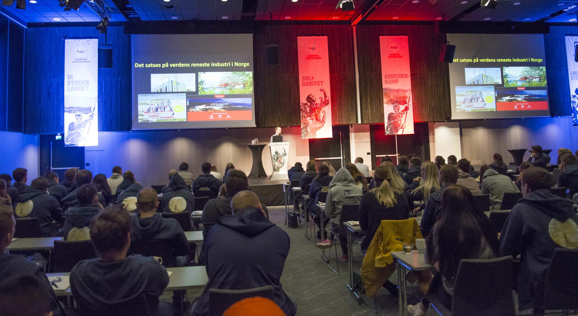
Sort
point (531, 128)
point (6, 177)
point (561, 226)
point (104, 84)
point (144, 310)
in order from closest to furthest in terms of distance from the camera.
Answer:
point (144, 310) < point (561, 226) < point (6, 177) < point (104, 84) < point (531, 128)

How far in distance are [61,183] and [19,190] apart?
89 cm

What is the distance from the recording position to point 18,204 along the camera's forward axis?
419cm

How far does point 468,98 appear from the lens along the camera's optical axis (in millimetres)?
11898

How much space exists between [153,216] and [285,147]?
7723 mm

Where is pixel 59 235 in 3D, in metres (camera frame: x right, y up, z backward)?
(-2.83, -0.95, -4.42)

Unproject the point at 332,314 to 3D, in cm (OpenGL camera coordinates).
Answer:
(38, -140, -319)

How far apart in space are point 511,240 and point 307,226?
15.5ft

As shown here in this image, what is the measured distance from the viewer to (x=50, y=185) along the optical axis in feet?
18.0

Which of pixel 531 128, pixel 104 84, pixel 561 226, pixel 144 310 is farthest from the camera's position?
pixel 531 128

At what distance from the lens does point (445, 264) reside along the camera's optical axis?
7.05 feet

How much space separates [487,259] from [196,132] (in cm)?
1101

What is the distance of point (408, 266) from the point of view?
92.0 inches

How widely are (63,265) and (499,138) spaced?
14.1m

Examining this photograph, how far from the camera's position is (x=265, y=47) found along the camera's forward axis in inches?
444

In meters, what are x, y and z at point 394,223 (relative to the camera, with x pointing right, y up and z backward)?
(0.91, -0.57, -3.11)

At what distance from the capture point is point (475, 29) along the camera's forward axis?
40.8 ft

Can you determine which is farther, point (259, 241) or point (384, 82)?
point (384, 82)

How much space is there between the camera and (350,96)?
1184cm

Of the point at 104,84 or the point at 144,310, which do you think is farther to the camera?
the point at 104,84

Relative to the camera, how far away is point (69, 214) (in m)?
3.17

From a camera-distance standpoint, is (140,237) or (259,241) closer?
(259,241)

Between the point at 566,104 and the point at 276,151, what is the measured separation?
1058 cm
